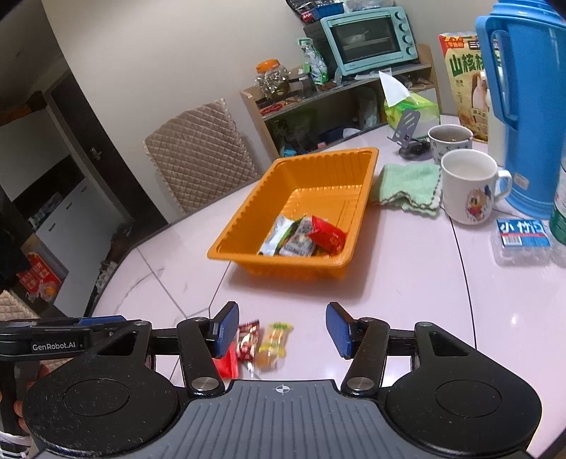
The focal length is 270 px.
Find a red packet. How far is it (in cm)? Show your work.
Position in the image: (327, 236)
Edges: (320, 246), (332, 225)
Apparent span = √((332 − 320)² + (246 − 225)²) = 24 px
True span ≈ 3.4 cm
Depth = focal length × true span / apparent span = 270 × 3.4 / 24 = 38.2 cm
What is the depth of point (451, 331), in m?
0.230
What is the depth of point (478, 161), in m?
0.282
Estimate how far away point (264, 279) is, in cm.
39.7
